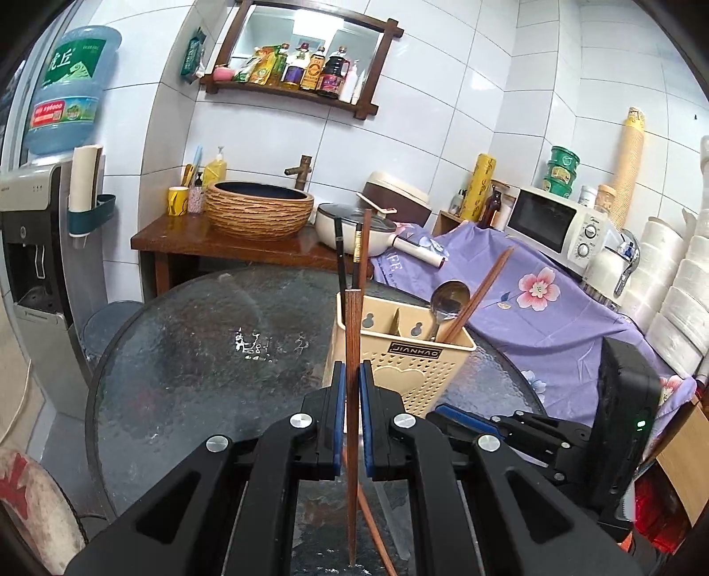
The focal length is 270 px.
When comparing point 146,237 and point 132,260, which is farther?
point 132,260

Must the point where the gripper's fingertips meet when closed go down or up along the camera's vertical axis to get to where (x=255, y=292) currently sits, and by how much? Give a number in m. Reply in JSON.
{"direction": "up", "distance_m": 0.047}

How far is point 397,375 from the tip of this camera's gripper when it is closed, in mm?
144

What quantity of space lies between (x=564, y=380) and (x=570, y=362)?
0.175 ft

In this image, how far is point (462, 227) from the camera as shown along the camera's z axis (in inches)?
45.19

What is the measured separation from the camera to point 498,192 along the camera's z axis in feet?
3.433

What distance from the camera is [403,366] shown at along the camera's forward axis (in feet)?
0.839

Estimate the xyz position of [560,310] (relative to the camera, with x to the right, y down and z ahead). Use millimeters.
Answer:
(648, 38, 674)

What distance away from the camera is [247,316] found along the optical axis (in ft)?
1.536

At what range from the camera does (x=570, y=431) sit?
0.139 meters

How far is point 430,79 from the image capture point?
97.7 cm

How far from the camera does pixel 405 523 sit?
21.1 centimetres

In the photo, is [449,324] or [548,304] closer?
[449,324]

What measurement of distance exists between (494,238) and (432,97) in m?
0.770

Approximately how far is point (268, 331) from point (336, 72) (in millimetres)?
1022

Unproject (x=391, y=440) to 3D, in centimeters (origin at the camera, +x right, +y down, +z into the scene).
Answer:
(1.1, 4.3, 7.4)

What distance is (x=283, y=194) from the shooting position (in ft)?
3.329

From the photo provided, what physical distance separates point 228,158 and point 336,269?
2.343 ft

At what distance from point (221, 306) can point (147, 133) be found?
636mm

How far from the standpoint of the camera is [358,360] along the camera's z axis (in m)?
0.120

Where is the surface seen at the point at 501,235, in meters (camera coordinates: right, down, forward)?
(0.618, -0.260, 0.996)

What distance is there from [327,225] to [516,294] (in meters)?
0.691

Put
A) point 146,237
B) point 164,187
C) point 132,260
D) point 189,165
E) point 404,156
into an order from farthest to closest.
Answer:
point 404,156, point 189,165, point 164,187, point 132,260, point 146,237

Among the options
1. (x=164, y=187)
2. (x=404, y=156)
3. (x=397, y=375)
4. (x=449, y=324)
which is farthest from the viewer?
(x=404, y=156)

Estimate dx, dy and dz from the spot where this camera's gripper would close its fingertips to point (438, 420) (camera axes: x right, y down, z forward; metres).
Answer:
(0.061, 0.054, 0.045)

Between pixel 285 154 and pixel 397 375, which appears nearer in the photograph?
pixel 397 375

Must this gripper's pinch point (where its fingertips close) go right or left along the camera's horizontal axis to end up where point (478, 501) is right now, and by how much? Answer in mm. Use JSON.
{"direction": "right", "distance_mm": 34}
